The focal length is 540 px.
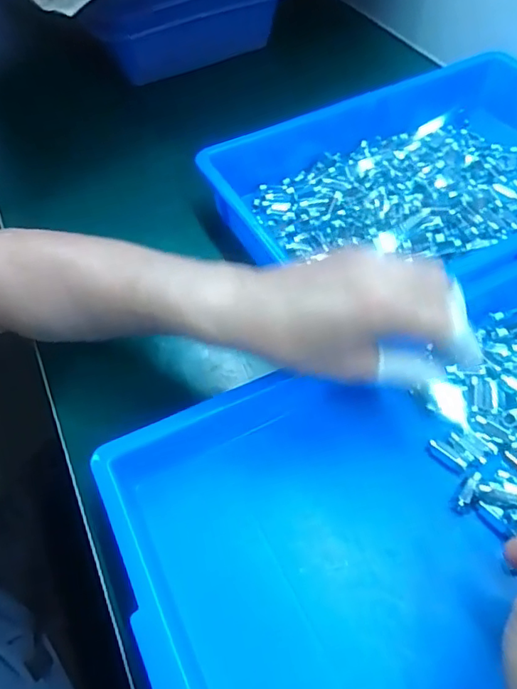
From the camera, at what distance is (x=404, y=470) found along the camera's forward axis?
0.369m

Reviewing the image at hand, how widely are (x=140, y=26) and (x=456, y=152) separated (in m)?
0.384

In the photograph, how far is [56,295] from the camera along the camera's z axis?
359 mm

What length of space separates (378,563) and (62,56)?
2.666 feet

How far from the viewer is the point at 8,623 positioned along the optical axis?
45.9 centimetres

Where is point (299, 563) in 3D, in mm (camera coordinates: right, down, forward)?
(25, 133, 334)

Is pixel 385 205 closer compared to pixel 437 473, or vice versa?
pixel 437 473

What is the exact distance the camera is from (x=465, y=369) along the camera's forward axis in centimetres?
39.0

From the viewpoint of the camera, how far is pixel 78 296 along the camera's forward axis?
1.163 ft

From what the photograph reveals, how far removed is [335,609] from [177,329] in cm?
19.3

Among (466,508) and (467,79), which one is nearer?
(466,508)

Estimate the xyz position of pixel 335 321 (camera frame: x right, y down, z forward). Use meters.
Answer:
(0.042, -0.014, 0.295)

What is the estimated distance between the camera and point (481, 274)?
40.3 cm

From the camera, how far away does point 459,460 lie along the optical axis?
36.4 centimetres

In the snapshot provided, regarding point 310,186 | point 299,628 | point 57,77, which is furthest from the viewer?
point 57,77

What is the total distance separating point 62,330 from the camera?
1.260ft

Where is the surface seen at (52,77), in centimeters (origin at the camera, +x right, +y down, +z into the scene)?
(-30.7, -40.1, 79.0)

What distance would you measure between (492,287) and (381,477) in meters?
0.173

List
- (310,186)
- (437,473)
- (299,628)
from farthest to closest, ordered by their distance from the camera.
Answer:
(310,186) → (437,473) → (299,628)

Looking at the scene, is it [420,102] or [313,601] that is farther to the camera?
[420,102]

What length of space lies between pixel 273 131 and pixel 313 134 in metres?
0.044

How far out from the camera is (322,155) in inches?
21.58

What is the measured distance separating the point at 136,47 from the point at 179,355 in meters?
0.419
